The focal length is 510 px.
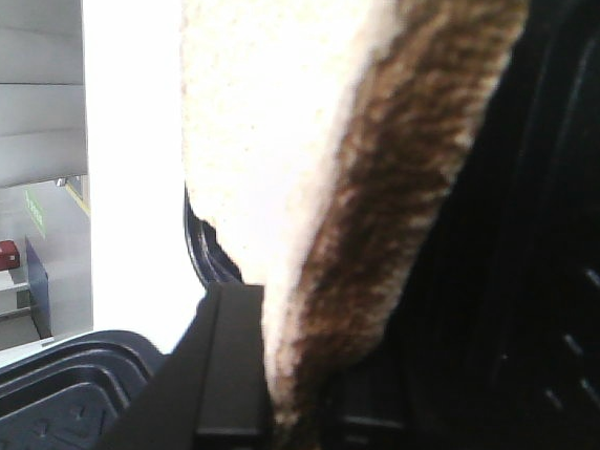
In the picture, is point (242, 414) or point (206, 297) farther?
point (206, 297)

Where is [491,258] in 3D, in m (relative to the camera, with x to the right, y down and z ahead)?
(0.038, 0.007, 0.104)

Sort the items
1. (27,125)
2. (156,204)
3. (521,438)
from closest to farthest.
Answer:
(521,438) < (156,204) < (27,125)

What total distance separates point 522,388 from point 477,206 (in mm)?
36

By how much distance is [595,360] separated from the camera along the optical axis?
89mm

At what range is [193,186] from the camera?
0.168m

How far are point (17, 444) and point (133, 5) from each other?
0.301 metres

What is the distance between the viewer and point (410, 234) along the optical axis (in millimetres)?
75

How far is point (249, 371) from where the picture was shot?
0.083 metres

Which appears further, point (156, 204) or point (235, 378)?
point (156, 204)

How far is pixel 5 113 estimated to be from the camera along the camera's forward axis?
3.902 feet

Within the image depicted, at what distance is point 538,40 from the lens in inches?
3.42

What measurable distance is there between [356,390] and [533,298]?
0.041 m

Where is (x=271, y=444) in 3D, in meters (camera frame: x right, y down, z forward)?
(-0.004, 0.033, 0.081)

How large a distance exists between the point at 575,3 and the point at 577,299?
0.162 feet

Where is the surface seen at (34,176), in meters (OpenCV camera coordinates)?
(-0.597, -0.109, 1.161)

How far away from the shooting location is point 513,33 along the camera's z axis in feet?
0.211

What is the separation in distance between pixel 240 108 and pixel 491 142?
60 millimetres

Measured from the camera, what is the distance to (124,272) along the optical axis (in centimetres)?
46.8

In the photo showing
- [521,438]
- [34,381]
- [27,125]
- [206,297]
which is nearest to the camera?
[521,438]

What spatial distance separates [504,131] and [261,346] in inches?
2.34

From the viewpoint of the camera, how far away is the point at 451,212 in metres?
0.109

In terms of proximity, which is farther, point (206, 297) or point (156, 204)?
point (156, 204)
